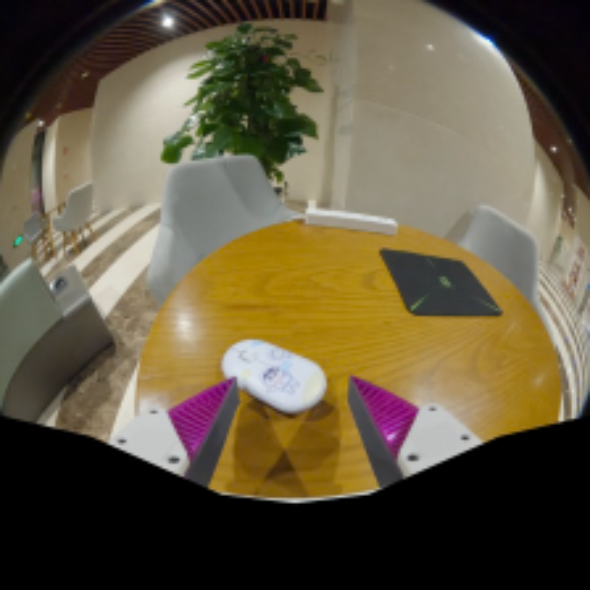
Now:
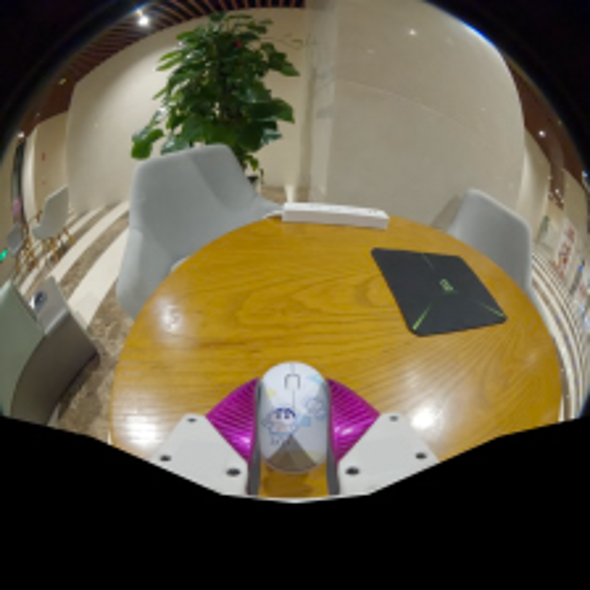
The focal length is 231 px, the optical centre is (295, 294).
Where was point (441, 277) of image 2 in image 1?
[440, 274]
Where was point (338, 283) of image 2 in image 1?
[349, 271]
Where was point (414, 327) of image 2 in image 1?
[412, 309]
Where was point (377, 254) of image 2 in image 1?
[385, 253]
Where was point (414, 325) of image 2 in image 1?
[412, 307]
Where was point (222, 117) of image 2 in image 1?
[250, 129]
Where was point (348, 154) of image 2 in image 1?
[367, 169]
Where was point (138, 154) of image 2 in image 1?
[167, 158]
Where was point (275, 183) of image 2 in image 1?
[298, 197]
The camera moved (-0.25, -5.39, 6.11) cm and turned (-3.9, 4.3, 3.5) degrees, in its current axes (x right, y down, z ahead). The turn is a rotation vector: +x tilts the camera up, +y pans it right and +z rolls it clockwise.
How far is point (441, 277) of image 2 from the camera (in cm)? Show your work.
Same point in image 1: (440, 274)
Lens distortion: too large to triangulate
Estimated depth ≈ 35.6 cm
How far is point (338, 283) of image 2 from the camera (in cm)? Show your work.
Same point in image 1: (349, 271)
Lens distortion: small
With the camera's turn undone = (349, 271) rotated by (3.9, -4.3, -3.5) degrees = (329, 253)
Parallax in y = 253 - 283 = -30 px
Pixels from centre = 253 - 294 = -41 px
Depth = (focal length * move down - pixels from centre * move ahead) / parallax = (231 * (-5.39) - (-41) * 6.11) / (-30) = (-1245.09 - (-250.51)) / (-30) = -994.58 / (-30) = 33.2 cm
